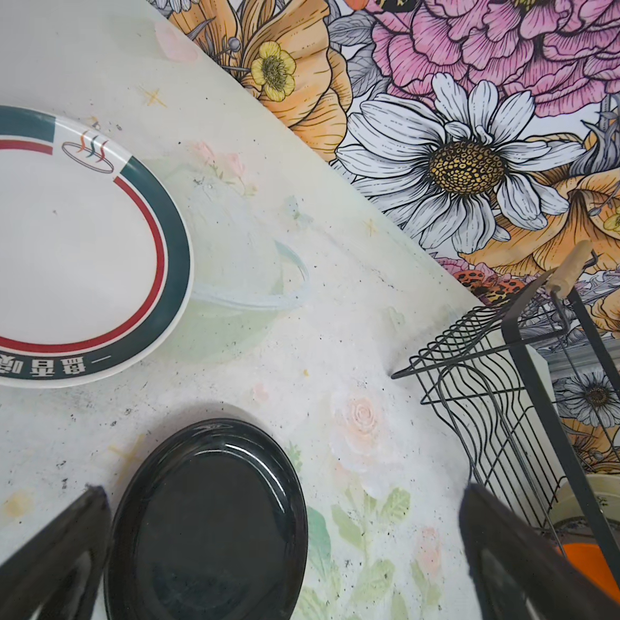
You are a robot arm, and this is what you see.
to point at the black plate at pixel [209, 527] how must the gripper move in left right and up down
5.2 centimeters left; 15.6 centimeters down
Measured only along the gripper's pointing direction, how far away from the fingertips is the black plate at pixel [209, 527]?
roughly 9.8 centimeters
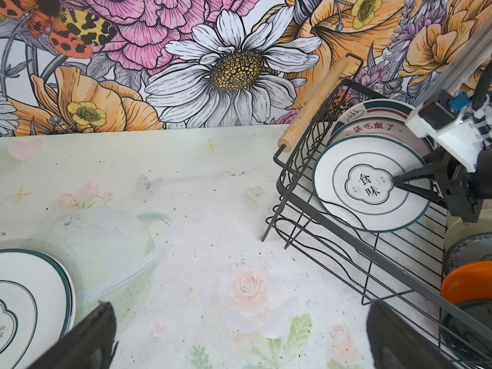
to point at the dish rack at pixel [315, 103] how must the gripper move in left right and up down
10.2 centimeters right; 1.2 centimeters up
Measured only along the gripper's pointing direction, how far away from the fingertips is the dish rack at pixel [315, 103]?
roughly 28.1 centimeters
